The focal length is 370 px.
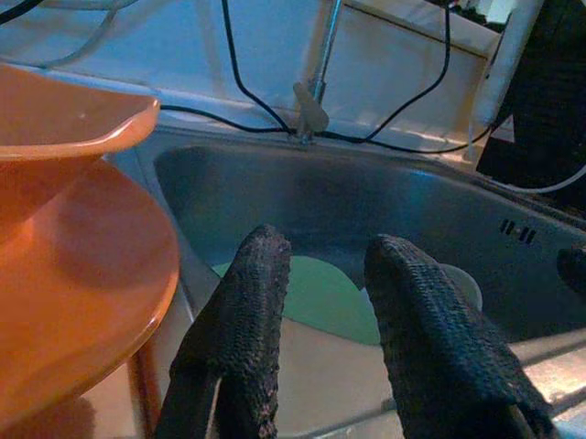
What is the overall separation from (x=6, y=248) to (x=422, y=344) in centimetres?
18.1

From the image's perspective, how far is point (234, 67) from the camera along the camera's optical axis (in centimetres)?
47.0

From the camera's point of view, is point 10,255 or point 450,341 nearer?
point 450,341

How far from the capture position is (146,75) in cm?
46.8

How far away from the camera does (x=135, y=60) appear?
0.454 m

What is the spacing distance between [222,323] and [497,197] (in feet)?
1.909

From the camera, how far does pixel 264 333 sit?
6.4cm

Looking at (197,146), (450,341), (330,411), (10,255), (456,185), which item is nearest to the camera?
(450,341)

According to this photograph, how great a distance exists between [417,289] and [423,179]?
0.563m

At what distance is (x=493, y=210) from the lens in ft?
1.802

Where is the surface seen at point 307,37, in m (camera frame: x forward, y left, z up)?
(0.536, -0.015, 0.266)

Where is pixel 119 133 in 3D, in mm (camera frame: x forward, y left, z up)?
(120, 58, 28)

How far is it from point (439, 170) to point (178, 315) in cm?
56.9

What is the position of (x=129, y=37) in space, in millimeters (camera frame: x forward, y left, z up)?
(438, 201, 217)

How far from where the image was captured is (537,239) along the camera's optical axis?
498 millimetres

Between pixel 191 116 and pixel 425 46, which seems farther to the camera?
pixel 425 46

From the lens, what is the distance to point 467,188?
581 mm

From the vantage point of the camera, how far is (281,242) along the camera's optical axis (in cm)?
9.8

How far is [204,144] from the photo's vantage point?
1.422 ft

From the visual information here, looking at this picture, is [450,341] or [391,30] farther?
[391,30]

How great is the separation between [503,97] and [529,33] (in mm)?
98

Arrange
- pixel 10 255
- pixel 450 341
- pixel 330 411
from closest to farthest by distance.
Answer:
pixel 450 341 < pixel 330 411 < pixel 10 255

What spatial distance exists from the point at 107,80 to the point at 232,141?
166mm
